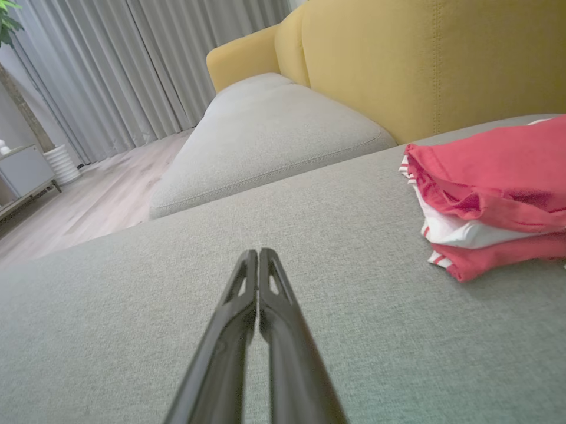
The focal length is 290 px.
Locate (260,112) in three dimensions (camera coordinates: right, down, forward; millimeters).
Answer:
(-74, -314, 945)

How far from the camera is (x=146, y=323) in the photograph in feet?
0.723

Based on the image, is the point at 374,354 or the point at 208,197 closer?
the point at 374,354

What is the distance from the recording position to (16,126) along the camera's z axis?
2.675m

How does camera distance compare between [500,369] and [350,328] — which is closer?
[500,369]

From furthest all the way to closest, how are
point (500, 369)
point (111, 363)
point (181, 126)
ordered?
point (181, 126), point (111, 363), point (500, 369)

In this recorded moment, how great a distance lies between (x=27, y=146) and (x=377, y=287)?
324.3cm

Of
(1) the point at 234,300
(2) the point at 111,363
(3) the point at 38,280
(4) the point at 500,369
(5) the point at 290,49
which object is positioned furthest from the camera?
(5) the point at 290,49

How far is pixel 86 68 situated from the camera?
3.158 meters

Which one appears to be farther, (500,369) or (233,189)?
(233,189)

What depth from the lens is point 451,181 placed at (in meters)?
0.214

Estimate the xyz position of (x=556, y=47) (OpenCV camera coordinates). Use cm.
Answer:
(42.8, -25.8, 49.0)

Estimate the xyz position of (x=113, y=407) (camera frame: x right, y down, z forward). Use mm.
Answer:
(-108, 126, 165)

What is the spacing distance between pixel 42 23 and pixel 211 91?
1.885 metres

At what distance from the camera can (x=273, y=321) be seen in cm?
7.2

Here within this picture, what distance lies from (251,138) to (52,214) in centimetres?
217.7

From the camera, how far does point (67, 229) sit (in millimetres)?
1677

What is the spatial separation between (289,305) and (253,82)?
224.6 cm

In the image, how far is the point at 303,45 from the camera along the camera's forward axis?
1.440 meters

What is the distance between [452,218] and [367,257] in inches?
2.41

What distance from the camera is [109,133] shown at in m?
3.493

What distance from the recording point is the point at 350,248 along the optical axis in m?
0.239

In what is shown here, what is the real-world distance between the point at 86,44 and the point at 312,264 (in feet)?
13.235
